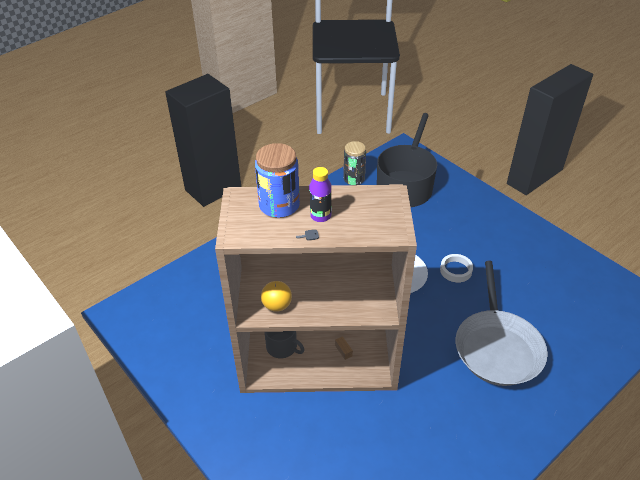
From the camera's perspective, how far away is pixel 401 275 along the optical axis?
144.8 cm

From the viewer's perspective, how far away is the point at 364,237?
1.342 m

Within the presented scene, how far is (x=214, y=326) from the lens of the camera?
1852mm

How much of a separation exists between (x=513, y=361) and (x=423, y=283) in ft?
1.127

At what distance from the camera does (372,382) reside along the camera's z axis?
1698 mm

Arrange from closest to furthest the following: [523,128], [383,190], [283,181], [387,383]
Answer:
1. [283,181]
2. [383,190]
3. [387,383]
4. [523,128]

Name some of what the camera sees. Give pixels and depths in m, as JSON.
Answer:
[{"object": "pan", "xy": [500, 343], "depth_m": 1.796}, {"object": "mug", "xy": [282, 346], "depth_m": 1.716}]

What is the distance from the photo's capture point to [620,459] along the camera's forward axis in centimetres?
223.3

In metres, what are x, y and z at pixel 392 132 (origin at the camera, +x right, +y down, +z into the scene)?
(0.398, -0.591, 3.592)

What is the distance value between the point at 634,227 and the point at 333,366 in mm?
1976

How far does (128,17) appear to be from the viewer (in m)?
4.596

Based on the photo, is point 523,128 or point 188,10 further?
point 188,10

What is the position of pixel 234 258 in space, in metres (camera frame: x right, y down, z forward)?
(-0.196, 0.042, 1.500)

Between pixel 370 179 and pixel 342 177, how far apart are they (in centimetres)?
9.9

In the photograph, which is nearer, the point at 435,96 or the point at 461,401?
the point at 461,401

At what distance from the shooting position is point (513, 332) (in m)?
1.822

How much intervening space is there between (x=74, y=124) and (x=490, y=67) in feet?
8.234

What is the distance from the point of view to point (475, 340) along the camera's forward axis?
1.804 meters
